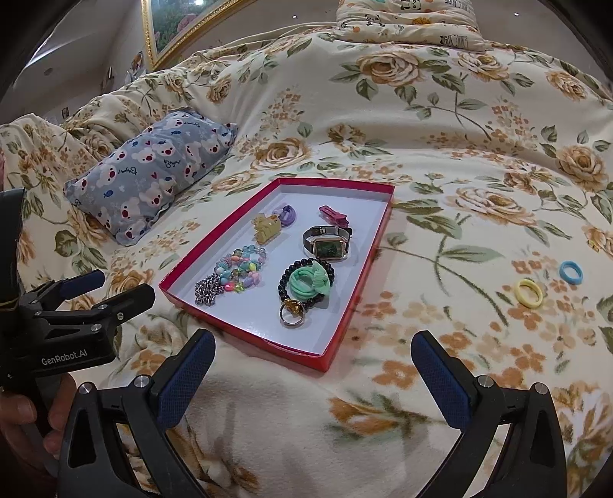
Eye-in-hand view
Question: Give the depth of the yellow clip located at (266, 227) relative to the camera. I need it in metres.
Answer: It's 0.303 metres away.

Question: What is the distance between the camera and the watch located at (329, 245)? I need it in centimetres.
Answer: Close to 25.7 centimetres.

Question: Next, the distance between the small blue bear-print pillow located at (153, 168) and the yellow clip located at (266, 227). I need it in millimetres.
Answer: Approximately 491 millimetres.

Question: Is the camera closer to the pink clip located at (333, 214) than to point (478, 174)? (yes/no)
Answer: yes

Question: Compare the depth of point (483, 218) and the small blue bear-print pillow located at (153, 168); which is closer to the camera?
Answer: Point (483, 218) is in front.

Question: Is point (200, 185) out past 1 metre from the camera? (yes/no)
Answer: no

